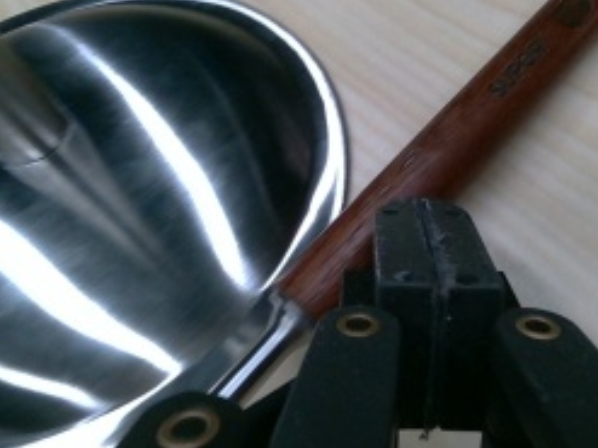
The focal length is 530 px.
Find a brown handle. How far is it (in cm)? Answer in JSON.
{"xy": [449, 148], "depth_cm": 11.6}
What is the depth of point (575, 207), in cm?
13.1
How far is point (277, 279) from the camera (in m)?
0.117
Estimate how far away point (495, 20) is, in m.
0.163
